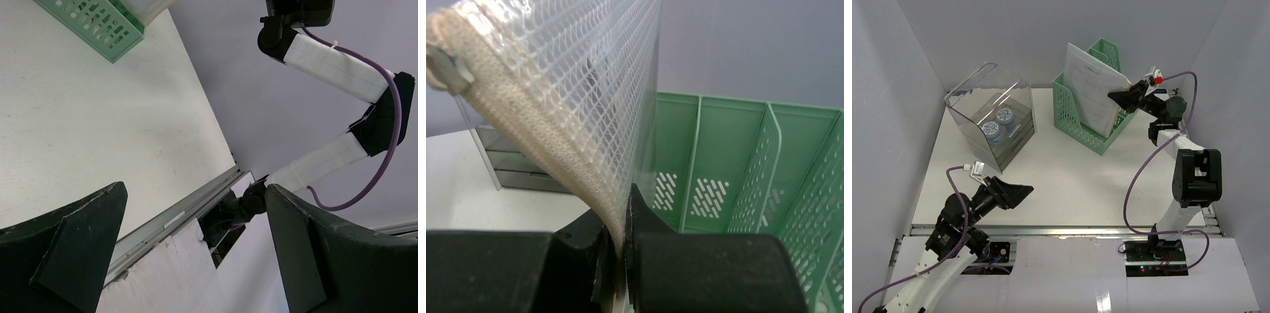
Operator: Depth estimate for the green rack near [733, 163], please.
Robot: 36.5 centimeters.
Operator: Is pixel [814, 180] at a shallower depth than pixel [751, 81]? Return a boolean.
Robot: True
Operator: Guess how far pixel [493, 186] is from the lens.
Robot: 58.3 centimeters.
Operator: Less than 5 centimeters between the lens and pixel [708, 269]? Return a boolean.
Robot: True
